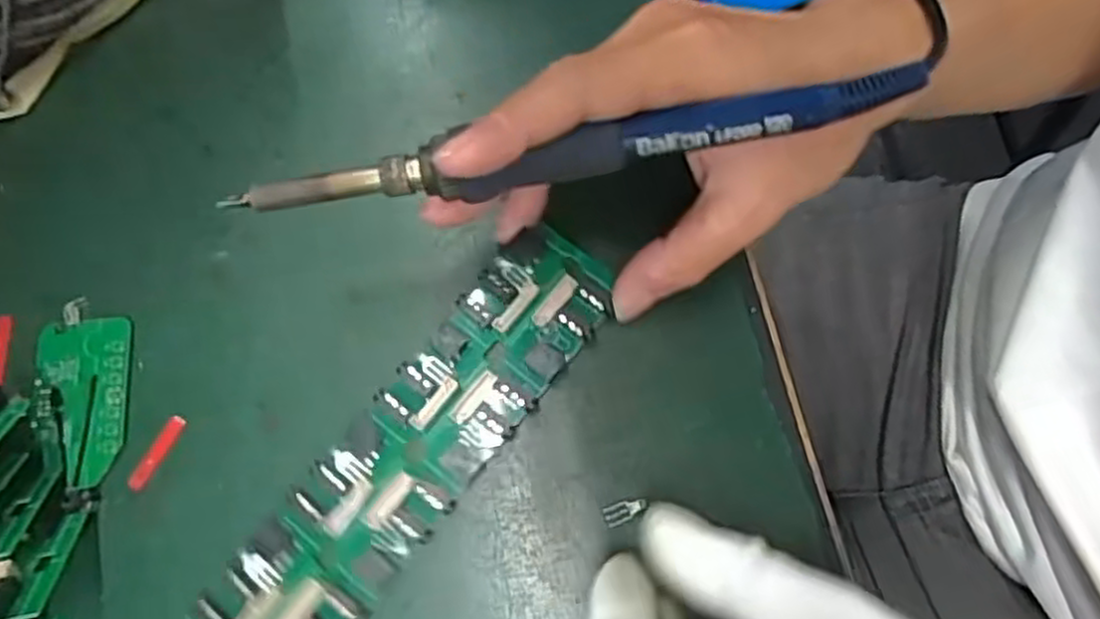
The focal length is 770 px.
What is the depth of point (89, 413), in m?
0.268
